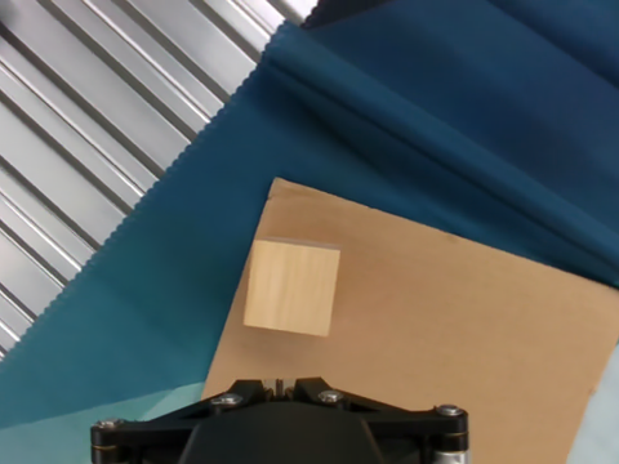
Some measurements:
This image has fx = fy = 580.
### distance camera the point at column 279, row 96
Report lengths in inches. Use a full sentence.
The distance between the lens and the point at column 279, row 96 is 17.8 inches.

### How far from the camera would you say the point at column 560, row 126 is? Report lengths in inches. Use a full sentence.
The depth at the point at column 560, row 126 is 17.8 inches.

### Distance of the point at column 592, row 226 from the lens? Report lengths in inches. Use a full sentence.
The point at column 592, row 226 lies at roughly 16.8 inches from the camera.

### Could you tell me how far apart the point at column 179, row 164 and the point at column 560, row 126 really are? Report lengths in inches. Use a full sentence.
The straight-line distance between the point at column 179, row 164 and the point at column 560, row 126 is 11.6 inches.

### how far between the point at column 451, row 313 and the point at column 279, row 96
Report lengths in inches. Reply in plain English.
Straight-line distance, the point at column 451, row 313 to the point at column 279, row 96: 8.5 inches.

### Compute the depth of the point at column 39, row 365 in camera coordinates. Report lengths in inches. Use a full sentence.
The distance from the camera to the point at column 39, row 365 is 18.5 inches.

